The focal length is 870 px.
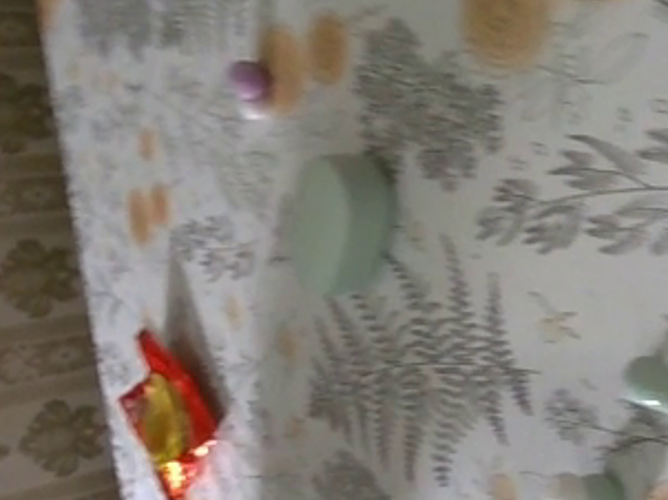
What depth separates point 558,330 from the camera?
0.889ft

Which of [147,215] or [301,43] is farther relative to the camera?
[147,215]

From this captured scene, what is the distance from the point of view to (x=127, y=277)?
61.6cm

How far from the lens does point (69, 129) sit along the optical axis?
2.232 feet

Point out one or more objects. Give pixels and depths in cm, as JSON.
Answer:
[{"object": "tiny pinkish plastic earbud", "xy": [251, 82], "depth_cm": 40.2}]

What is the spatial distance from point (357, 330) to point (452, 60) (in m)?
0.128

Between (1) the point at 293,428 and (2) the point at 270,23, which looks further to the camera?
(1) the point at 293,428

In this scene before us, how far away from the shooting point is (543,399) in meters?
0.281

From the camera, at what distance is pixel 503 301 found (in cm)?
29.2

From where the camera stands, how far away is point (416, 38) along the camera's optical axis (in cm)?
31.2

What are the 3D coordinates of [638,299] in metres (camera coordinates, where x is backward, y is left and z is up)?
(-0.242, -0.088, -0.014)

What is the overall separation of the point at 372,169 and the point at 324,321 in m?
0.090

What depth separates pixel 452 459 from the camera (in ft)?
1.072

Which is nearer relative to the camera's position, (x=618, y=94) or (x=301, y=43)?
(x=618, y=94)

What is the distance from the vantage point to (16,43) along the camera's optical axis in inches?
30.33

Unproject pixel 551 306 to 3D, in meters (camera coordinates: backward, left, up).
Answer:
(-0.272, -0.070, -0.018)

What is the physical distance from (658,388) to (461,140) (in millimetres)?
114

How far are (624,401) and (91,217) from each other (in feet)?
1.631
